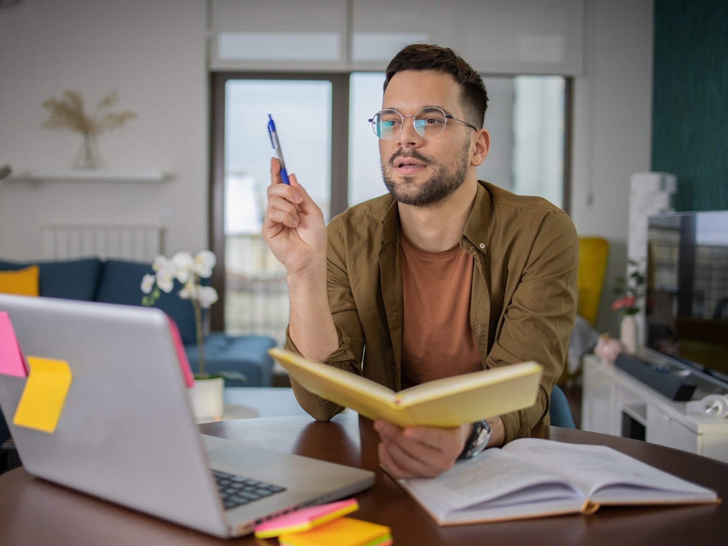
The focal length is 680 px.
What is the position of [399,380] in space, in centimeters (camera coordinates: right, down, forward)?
(7, 22, 137)

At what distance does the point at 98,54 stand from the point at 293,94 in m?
1.32

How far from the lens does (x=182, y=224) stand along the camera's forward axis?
14.9 feet

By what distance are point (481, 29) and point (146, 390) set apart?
14.5ft

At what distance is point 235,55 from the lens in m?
4.50

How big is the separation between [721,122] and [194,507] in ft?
11.4

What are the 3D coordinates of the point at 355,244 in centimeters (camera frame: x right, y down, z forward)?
(-2, -6, 145)

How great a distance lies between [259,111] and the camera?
15.3 ft

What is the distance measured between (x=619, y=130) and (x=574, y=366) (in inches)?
66.2

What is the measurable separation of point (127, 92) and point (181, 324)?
5.79ft

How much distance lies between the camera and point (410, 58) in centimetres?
141

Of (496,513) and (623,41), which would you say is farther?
(623,41)

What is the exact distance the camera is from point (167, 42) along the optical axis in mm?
4505

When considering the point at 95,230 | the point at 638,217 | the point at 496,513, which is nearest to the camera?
the point at 496,513

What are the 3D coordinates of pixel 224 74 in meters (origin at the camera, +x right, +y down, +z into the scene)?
(-0.95, -1.35, 4.63)

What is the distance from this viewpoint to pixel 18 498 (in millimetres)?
715

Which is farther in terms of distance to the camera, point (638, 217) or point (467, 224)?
point (638, 217)

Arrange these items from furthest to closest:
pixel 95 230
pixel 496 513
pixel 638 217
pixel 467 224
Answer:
1. pixel 95 230
2. pixel 638 217
3. pixel 467 224
4. pixel 496 513

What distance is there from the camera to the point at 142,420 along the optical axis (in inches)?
23.3

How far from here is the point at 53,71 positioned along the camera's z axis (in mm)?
4516

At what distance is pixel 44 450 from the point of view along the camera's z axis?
0.73 metres

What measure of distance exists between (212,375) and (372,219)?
1.05m
